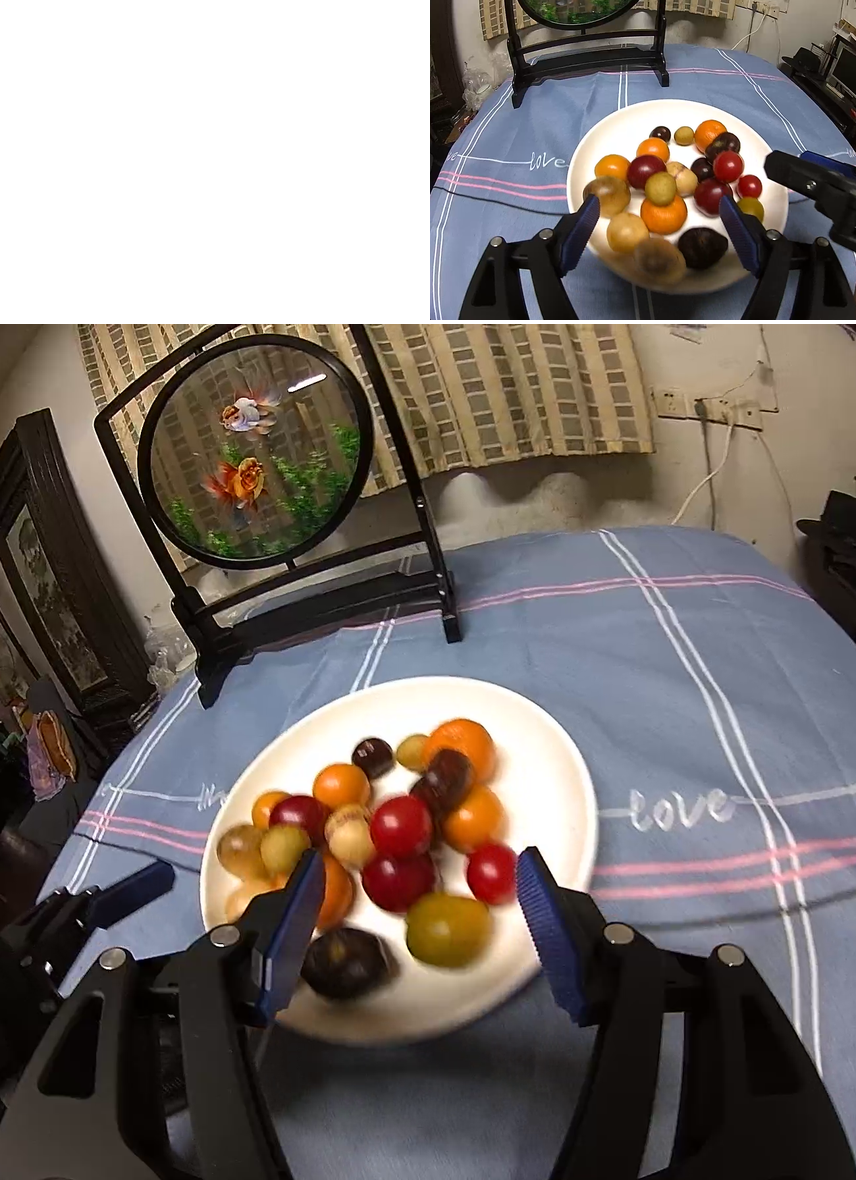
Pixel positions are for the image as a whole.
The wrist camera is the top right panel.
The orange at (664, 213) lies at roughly 15.8 centimeters from the camera.
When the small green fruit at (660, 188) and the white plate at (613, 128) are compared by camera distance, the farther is the white plate.
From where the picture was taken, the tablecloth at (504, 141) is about 24.6 centimeters away.
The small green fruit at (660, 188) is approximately 2.8 centimeters in width.
